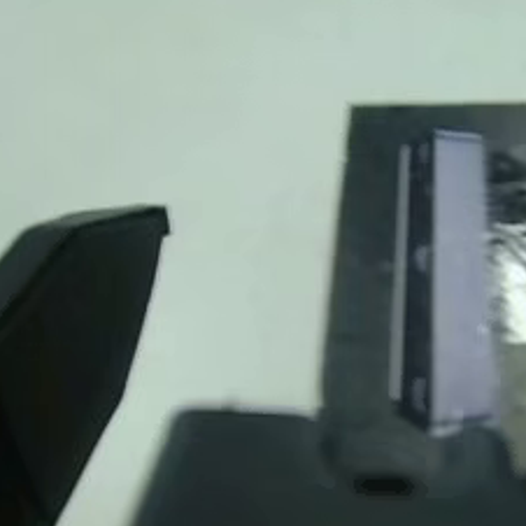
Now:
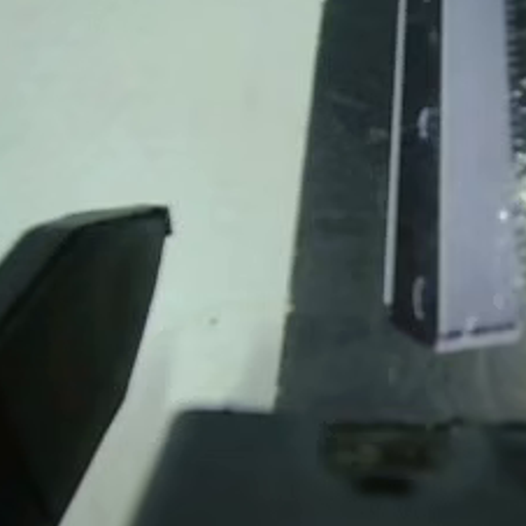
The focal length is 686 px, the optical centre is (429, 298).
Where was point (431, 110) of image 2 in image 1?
[426, 247]
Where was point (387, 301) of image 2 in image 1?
[394, 397]
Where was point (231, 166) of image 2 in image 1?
[262, 284]
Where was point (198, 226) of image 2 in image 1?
[236, 334]
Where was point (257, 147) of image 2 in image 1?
[283, 269]
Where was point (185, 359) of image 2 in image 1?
hidden
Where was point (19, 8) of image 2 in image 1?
[86, 151]
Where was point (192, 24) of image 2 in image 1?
[229, 167]
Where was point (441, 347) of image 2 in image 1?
[435, 432]
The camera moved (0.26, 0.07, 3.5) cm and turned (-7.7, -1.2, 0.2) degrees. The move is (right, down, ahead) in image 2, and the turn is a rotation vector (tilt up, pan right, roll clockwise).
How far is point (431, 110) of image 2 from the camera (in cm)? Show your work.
In image 1: (426, 247)
Lens distortion: small
Without the rotation = (426, 247) rotated by (7.7, 1.2, -0.2) degrees = (440, 153)
Disparity in y = 153 - 110 = 43 px
Pixels from centre = 153 - 298 = -145 px
Depth = (focal length · move down - pixels from centre · move ahead) / disparity = (686 · 0.07 - (-145) · 3.5) / 43 = (48.02 - (-507.5)) / 43 = 555.52 / 43 = 12.9 cm
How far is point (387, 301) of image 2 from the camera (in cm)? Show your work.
In image 1: (394, 397)
Lens distortion: small
Without the rotation = (394, 397) rotated by (7.7, 1.2, -0.2) degrees = (409, 304)
Disparity in x = 409 - 387 = 22 px
Pixels from centre = 409 - 429 = -20 px
Depth = (focal length · move right - pixels from centre · move ahead) / disparity = (686 · 0.26 - (-20) · 3.5) / 22 = (178.36 - (-70)) / 22 = 248.36 / 22 = 11.3 cm
